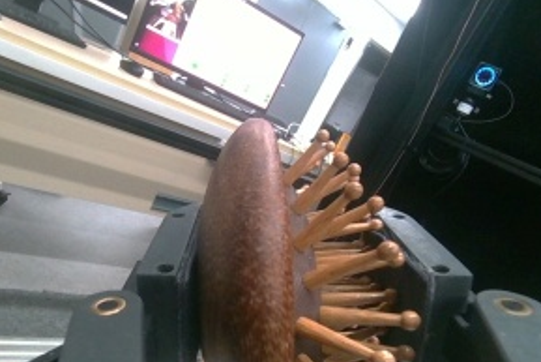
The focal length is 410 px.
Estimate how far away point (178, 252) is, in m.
0.087
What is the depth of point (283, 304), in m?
0.073
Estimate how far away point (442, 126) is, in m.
1.322
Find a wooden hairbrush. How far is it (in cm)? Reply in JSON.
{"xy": [283, 254], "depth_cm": 7.7}
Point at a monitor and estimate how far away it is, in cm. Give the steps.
Location: (208, 38)
Opposite edges: (145, 11), (286, 66)
Apparent span = sqrt((286 - 145)^2 + (66 - 11)^2) = 151 px
True span ≈ 60.0 cm
Depth = focal length * true span / apparent span = 410 * 60.0 / 151 = 162.9 cm
